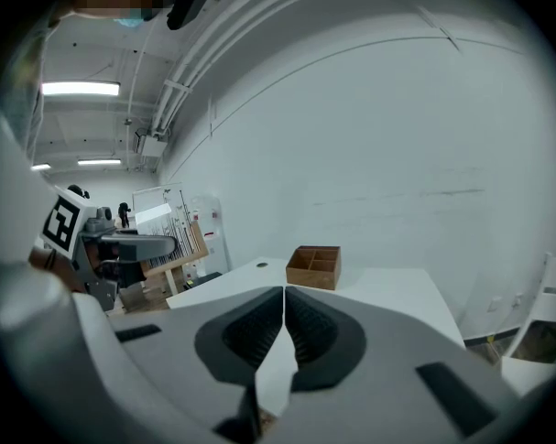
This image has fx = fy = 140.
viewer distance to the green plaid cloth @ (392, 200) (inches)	No green plaid cloth in view
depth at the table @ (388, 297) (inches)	12.9
